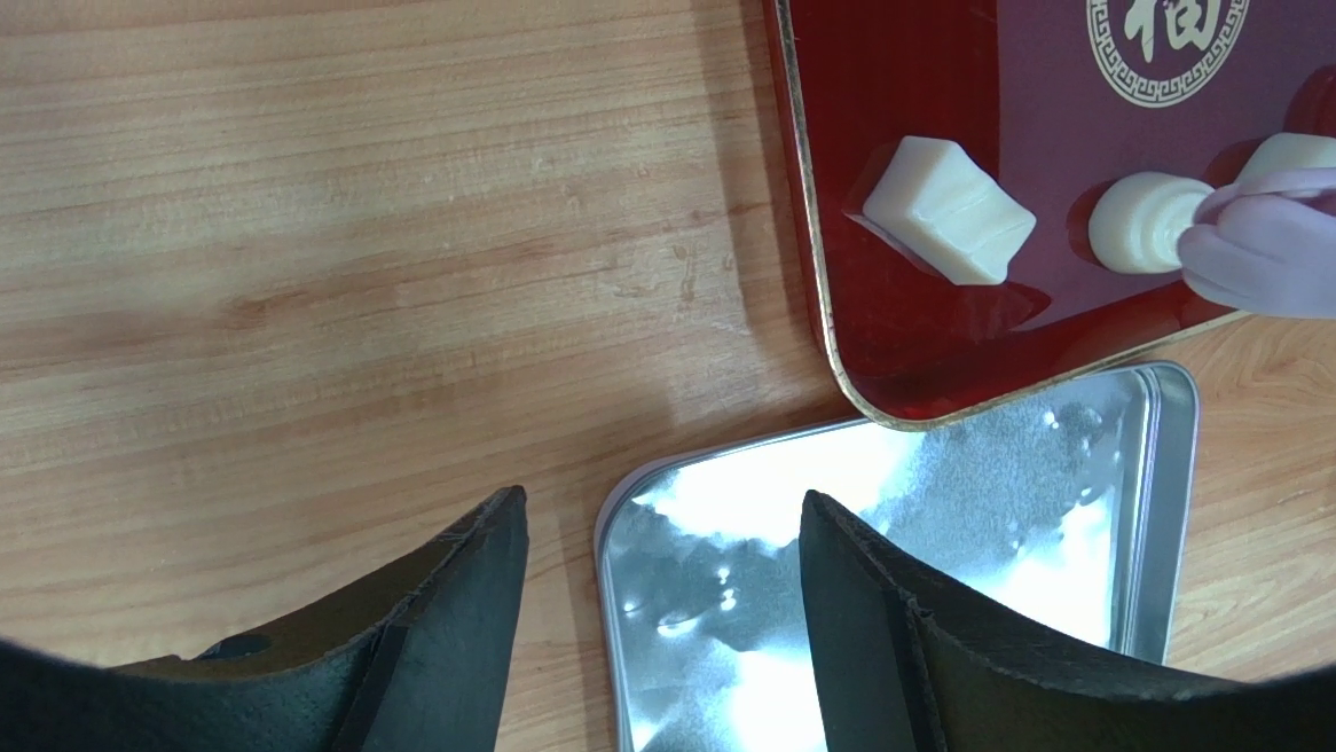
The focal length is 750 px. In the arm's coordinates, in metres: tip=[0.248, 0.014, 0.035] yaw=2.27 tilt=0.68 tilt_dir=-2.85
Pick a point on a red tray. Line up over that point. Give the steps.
Red tray: at (1021, 78)
Going straight down, the gripper lands at: (634, 479)
Gap right in the picture ≈ 0.098 m
Gap up in the picture ≈ 0.092 m
Picture right, in the arm's axes = (cos(yaw), sin(yaw)) = (cos(2.27), sin(2.27)) = (-0.644, 0.765)
Picture up, in the arm's axes = (-sin(yaw), cos(yaw)) = (-0.765, -0.644)
Move = gap right × picture right + gap up × picture up = 0.098 × (-0.644, 0.765) + 0.092 × (-0.765, -0.644) = (-0.133, 0.016) m
Goal = tip + move = (0.248, 0.014) + (-0.133, 0.016) = (0.115, 0.030) m
Distance to move = √((-0.133)² + 0.016²) = 0.134 m
Lined up already (within 0.02 m)? 0.134 ≥ 0.02, so no
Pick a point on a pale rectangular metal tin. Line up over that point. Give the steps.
Pale rectangular metal tin: at (1031, 494)
Going straight down, the gripper lands at: (634, 479)
Gap right in the picture ≈ 0.124 m
Gap up in the picture ≈ -0.020 m
Picture right, in the arm's axes = (cos(yaw), sin(yaw)) = (cos(2.27), sin(2.27)) = (-0.644, 0.765)
Picture up, in the arm's axes = (-sin(yaw), cos(yaw)) = (-0.765, -0.644)
Move = gap right × picture right + gap up × picture up = 0.124 × (-0.644, 0.765) + (-0.020) × (-0.765, -0.644) = (-0.065, 0.108) m
Goal = tip + move = (0.248, 0.014) + (-0.065, 0.108) = (0.183, 0.122) m
Distance to move = √((-0.065)² + 0.108²) = 0.126 m
Lined up already (within 0.02 m)? 0.126 ≥ 0.02, so no
